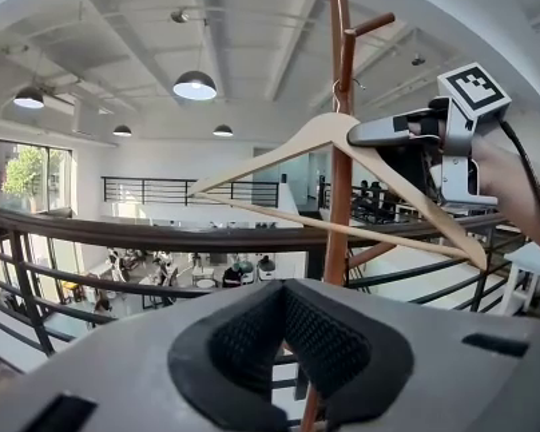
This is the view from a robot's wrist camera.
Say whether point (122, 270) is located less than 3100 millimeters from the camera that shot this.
No

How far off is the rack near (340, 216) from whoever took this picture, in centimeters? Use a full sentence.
From where the picture was taken, the rack near (340, 216) is about 30.2 centimeters away.

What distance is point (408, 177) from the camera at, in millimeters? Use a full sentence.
The camera is separated from point (408, 177) by 216 millimeters.

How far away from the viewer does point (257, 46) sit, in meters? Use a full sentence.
Point (257, 46) appears at a camera distance of 3.158 meters.

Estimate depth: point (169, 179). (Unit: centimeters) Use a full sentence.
The z-distance from the camera to point (169, 179) is 571.2 centimeters.

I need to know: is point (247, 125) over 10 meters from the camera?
No

